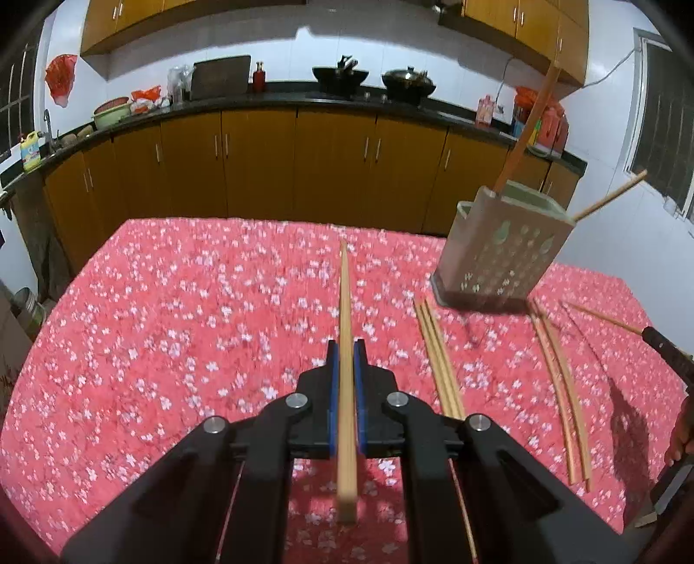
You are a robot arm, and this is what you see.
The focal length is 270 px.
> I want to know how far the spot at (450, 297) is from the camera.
28.9 cm
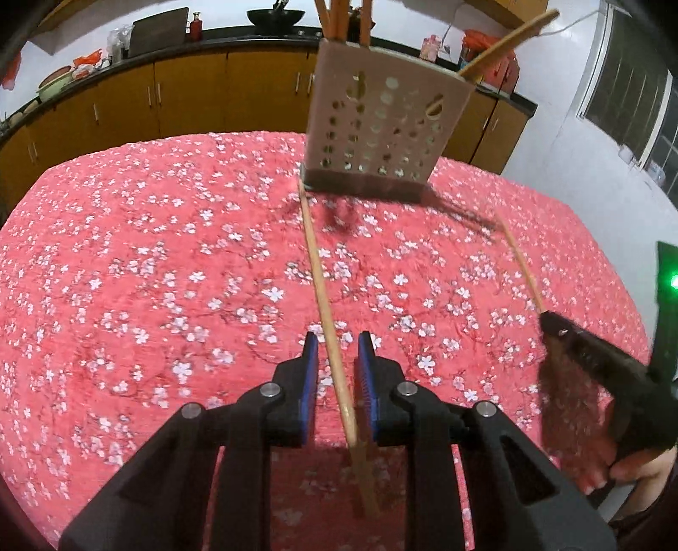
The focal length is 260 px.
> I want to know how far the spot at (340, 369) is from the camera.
14.2 cm
